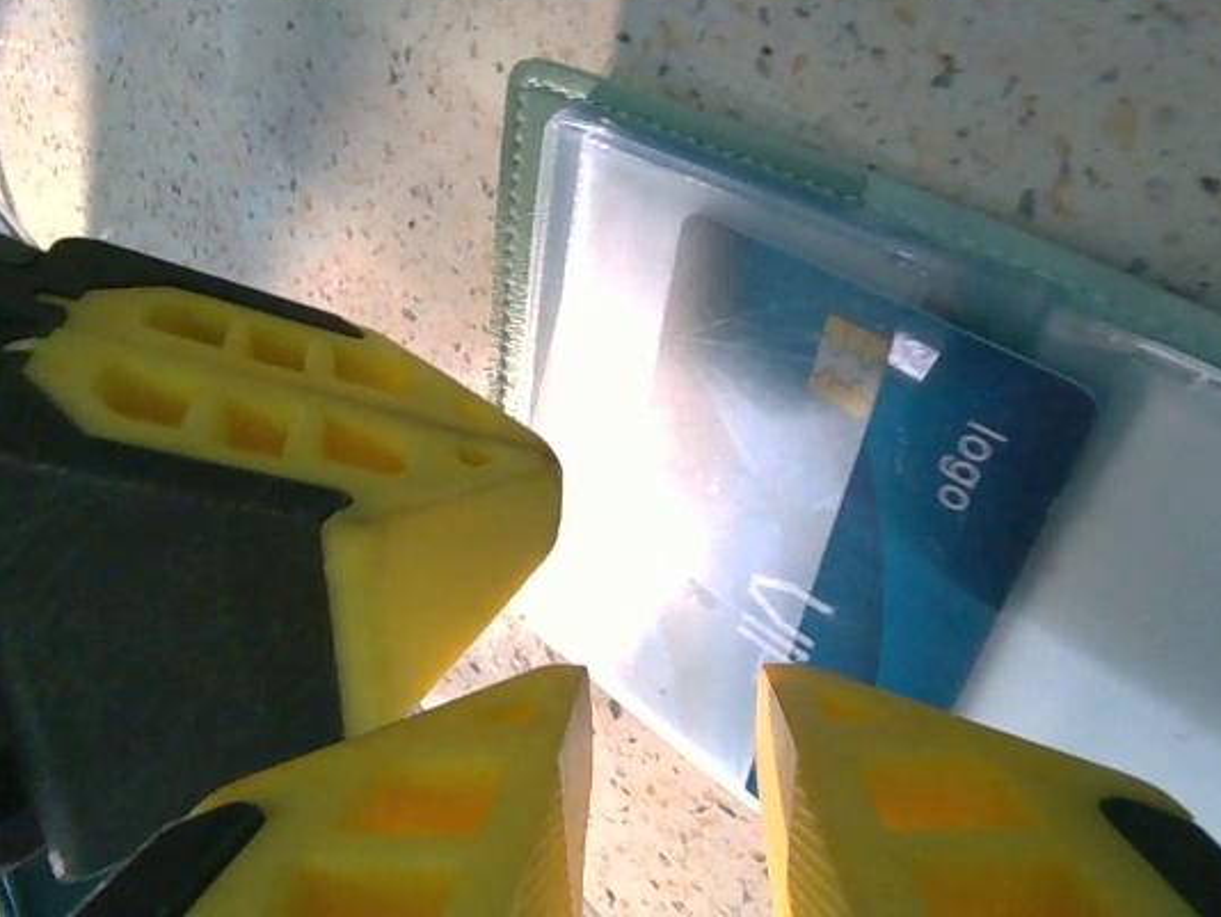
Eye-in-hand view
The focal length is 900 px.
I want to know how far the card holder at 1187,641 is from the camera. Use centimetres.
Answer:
9.1 cm
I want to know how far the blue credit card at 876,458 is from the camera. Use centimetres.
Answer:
10.8 cm
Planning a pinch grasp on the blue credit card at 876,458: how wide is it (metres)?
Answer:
0.053 m
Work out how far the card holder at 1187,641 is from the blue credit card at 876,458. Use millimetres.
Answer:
37 mm
